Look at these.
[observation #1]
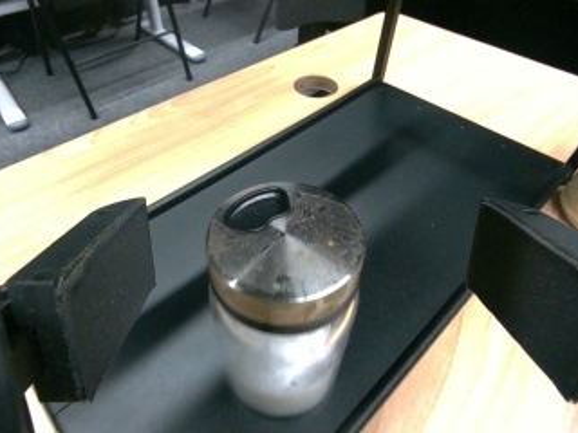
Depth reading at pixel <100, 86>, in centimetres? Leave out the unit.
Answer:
174.3
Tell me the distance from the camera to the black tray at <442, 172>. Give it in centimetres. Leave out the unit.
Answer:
32.3
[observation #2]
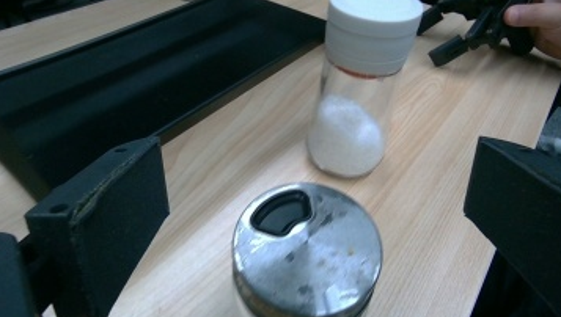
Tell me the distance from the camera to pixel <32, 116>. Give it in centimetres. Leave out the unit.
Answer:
30.1
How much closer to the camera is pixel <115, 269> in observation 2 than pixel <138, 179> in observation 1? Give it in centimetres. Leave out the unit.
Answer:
24.4
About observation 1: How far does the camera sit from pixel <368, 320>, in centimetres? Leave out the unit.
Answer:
22.6
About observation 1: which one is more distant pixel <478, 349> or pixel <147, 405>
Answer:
pixel <478, 349>
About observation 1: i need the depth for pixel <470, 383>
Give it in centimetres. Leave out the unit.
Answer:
21.4
